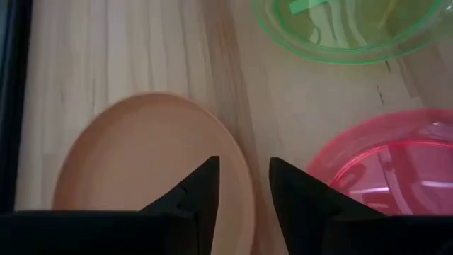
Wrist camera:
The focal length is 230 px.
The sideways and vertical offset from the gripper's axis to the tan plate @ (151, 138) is 3.2 inches left and 0.9 inches down.
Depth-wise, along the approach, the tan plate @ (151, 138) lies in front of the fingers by 3.8 inches.
